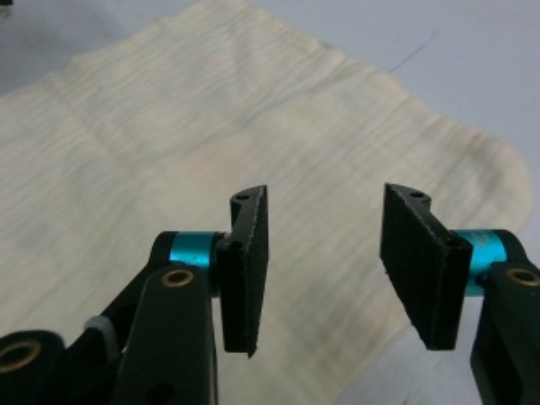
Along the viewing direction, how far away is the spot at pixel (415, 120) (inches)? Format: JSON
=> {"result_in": 8.3}
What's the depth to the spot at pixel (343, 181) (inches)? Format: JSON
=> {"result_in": 7.7}
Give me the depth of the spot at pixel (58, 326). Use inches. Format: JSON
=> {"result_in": 6.8}
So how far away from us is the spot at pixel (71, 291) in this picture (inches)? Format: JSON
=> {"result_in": 7.1}
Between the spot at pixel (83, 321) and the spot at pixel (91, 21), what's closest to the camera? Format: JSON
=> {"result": "spot at pixel (83, 321)"}
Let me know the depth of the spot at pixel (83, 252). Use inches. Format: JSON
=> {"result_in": 7.5}
